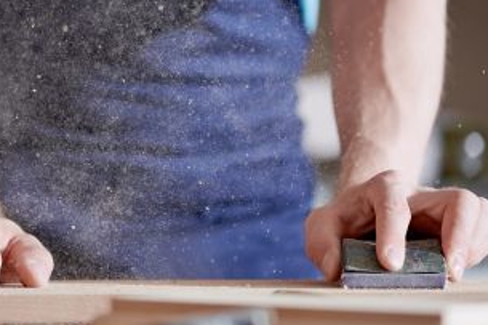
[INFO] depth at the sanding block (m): 1.58
